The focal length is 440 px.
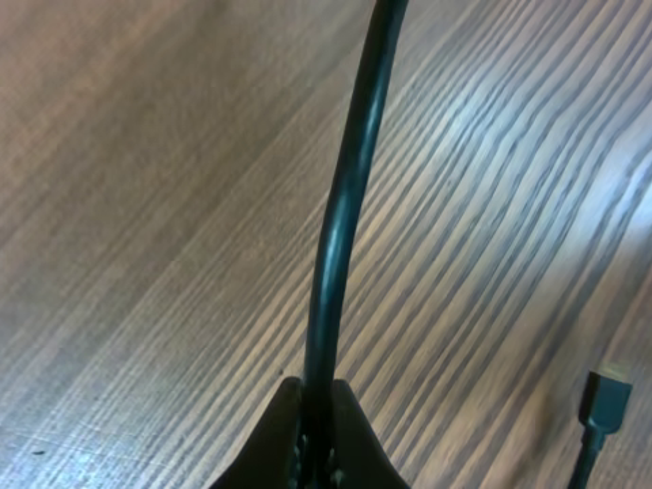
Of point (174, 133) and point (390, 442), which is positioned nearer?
point (390, 442)

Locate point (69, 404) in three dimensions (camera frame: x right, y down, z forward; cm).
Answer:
(-10.9, 6.8, 18.3)

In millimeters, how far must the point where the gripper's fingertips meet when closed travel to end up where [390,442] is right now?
111

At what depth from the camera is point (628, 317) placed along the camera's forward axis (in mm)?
206

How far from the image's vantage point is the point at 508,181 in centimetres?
21.5

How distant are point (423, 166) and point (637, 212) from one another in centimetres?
10.8

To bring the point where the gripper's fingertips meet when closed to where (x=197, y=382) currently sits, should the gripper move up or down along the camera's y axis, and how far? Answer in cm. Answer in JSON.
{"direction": "down", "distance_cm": 2.5}

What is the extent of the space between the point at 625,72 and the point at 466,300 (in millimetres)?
151

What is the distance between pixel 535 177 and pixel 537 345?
0.265ft

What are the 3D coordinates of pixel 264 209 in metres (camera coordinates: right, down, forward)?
(-0.029, -0.016, 0.205)

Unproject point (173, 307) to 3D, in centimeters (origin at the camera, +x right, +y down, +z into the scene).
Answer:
(-6.8, 2.8, 19.3)

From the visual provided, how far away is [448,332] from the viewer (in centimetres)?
20.0

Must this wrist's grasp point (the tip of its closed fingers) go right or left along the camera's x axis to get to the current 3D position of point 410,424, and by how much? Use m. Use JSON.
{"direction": "right", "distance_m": 0.039}

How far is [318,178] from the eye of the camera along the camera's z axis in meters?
0.21

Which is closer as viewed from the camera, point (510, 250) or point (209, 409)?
point (209, 409)

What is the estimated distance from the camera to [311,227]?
0.20 meters

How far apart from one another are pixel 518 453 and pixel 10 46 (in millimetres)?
306

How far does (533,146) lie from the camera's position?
0.22 m

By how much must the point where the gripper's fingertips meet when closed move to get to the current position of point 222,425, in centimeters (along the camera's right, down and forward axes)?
(-4.2, 4.3, 9.0)

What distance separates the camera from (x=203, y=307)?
0.637 feet

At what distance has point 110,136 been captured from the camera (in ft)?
0.68

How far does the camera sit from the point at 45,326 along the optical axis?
0.19 meters

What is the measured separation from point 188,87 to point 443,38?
0.435 feet

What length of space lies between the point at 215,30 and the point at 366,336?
16.8 centimetres
